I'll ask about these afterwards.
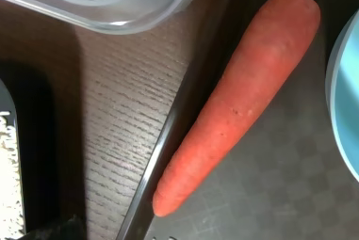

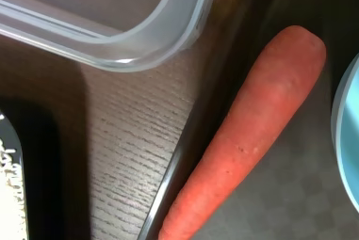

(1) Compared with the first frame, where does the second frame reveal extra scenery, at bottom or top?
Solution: Top
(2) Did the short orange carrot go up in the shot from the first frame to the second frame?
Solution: No
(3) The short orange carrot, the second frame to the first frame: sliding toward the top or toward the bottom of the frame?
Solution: Toward the top
